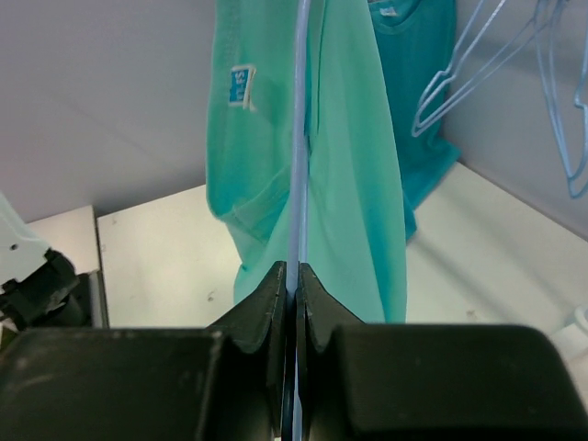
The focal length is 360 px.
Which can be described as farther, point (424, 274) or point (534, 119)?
point (534, 119)

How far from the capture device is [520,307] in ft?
1.580

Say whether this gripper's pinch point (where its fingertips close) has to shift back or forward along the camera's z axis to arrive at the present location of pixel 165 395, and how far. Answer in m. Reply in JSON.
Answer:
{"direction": "back", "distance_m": 0.116}

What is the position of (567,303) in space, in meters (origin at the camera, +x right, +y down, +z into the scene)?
(0.374, 0.114, 0.483)

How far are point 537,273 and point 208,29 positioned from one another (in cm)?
64.7

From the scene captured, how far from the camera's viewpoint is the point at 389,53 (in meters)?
0.627

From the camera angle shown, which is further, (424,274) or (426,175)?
(426,175)

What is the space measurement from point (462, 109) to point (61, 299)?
764mm

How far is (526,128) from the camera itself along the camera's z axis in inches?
24.74

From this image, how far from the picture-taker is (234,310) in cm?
9.3

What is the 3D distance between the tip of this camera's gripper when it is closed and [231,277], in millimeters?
415

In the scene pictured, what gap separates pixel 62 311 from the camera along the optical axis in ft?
1.435

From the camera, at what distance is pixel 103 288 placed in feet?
1.808

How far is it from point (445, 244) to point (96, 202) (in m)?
0.640

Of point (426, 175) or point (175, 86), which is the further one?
point (426, 175)

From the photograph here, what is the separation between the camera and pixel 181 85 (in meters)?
0.643

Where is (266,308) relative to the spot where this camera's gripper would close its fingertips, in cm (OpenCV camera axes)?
(-0.6, 0.3, -5.3)

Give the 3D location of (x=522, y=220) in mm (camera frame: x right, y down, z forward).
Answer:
(395, 3, 612)

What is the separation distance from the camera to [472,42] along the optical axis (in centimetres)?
65.9

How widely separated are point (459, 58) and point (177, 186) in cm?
62.1

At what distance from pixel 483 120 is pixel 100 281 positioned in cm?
74.4

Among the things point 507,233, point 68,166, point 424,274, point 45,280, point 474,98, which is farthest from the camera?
point 474,98

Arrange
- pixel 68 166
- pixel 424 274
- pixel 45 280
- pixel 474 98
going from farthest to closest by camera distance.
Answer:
pixel 474 98, pixel 68 166, pixel 424 274, pixel 45 280

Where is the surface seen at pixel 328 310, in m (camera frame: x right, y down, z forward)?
(0.010, 0.023, 0.092)

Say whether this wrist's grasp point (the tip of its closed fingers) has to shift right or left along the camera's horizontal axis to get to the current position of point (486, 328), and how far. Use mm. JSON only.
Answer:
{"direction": "right", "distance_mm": 18}

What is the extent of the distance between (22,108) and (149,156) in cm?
20.6

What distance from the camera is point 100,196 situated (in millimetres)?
695
